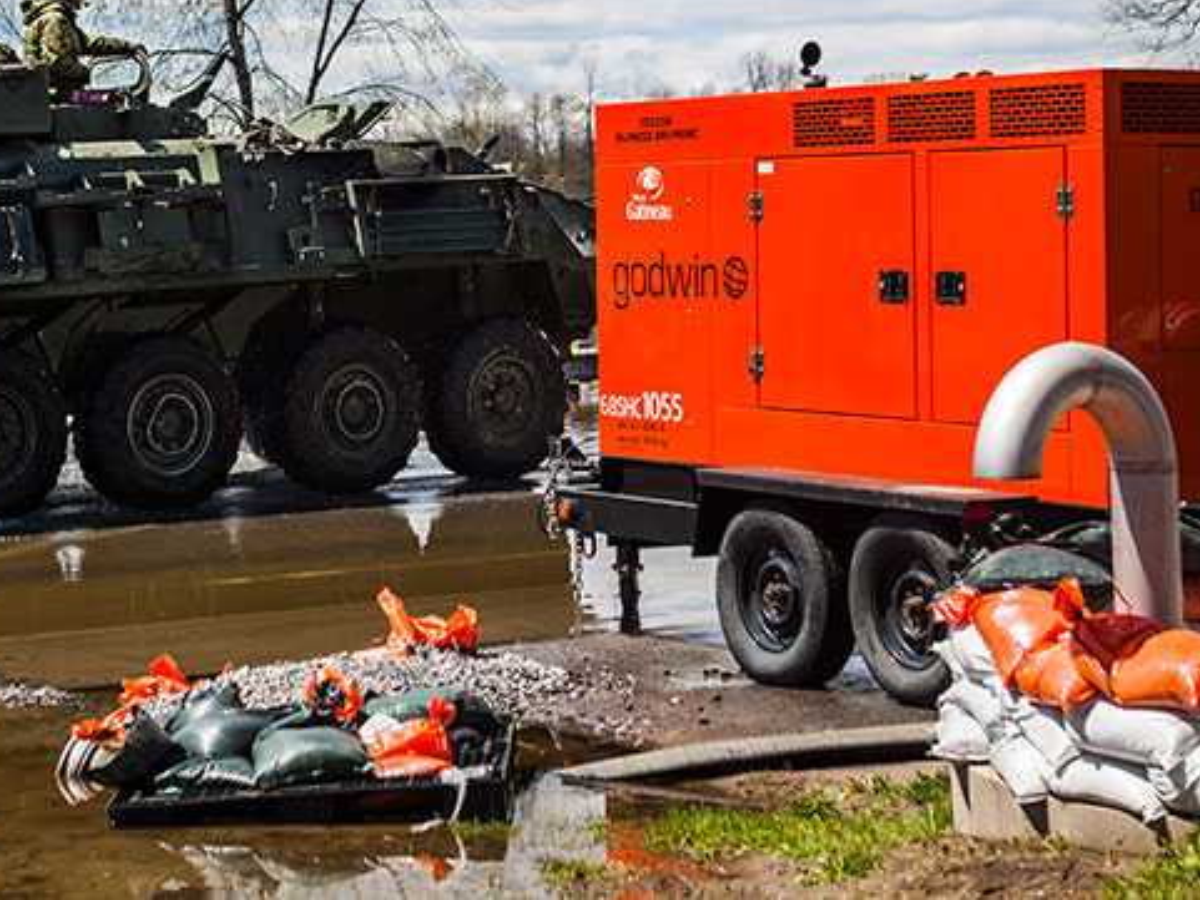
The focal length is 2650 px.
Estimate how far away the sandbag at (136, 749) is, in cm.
826.6
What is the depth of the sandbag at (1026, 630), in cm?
733.6
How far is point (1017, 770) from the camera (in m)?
7.10
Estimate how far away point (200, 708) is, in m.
8.89
